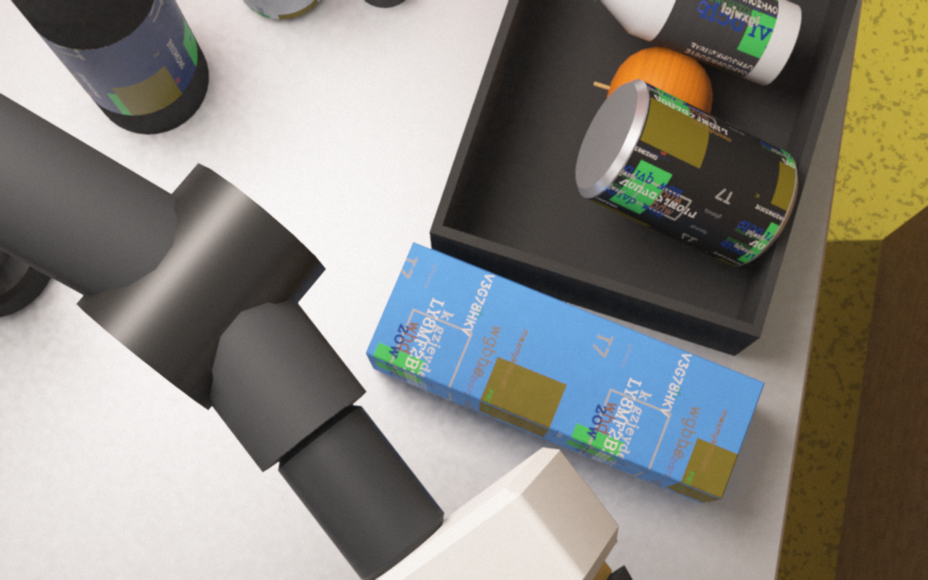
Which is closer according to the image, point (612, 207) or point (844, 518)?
point (612, 207)

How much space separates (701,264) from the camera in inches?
33.59

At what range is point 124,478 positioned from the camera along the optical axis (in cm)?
83.1

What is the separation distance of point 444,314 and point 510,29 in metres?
0.180

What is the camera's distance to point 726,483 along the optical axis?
761mm

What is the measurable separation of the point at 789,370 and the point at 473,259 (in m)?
0.212

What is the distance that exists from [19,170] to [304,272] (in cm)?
10.7

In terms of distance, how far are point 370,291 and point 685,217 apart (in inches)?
8.31

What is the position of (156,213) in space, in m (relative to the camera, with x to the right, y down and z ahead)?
(-0.112, -0.028, 0.490)

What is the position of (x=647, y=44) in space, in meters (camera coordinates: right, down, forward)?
(0.120, -0.161, 0.882)

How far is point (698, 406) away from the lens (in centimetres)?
76.9

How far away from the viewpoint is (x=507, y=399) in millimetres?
770

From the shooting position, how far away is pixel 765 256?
2.657 feet

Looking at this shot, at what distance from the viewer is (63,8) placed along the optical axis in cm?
68.2

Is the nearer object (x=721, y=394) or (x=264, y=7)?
(x=721, y=394)

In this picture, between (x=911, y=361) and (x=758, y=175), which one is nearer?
(x=758, y=175)

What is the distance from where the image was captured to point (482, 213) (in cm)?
86.0

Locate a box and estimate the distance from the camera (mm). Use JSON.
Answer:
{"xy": [564, 375], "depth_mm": 773}
